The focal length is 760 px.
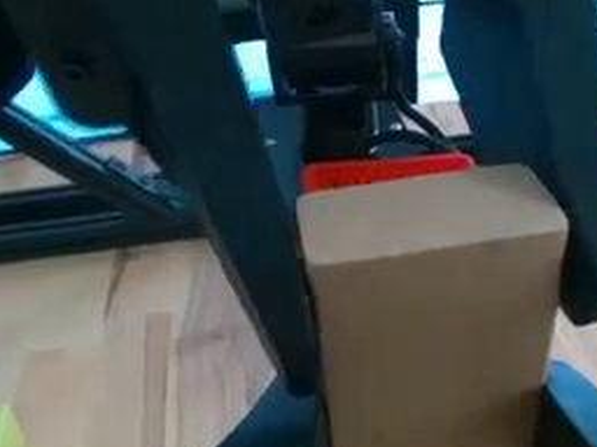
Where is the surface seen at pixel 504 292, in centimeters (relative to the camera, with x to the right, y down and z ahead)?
(2.4, 0.8, 8.6)

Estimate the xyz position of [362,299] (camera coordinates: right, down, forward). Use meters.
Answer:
(0.007, 0.009, 0.085)

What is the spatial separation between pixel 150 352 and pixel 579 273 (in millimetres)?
391

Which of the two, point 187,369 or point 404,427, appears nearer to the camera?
point 404,427

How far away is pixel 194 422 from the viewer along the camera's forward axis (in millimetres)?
408

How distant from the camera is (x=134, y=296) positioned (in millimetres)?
511

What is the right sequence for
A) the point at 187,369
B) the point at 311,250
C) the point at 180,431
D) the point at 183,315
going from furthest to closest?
the point at 183,315, the point at 187,369, the point at 180,431, the point at 311,250

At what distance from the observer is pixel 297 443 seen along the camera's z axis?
81 mm

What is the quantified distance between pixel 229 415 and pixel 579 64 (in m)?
0.344

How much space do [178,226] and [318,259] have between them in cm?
48.3

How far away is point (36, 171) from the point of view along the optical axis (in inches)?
26.38

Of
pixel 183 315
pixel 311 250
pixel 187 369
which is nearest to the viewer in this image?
pixel 311 250

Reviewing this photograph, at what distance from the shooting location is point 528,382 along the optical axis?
9.4cm

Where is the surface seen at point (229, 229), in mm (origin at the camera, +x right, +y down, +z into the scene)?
(-8, 1, 89)

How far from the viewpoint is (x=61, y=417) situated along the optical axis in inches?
16.59

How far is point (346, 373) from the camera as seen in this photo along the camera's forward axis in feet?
0.298

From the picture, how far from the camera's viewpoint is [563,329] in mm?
443

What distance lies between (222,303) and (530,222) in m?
0.420

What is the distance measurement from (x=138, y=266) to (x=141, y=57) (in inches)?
18.43

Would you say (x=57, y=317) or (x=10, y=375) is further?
(x=57, y=317)

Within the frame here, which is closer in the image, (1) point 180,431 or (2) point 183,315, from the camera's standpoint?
(1) point 180,431

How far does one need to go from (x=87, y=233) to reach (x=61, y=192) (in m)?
0.057

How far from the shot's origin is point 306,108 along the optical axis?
1.700ft
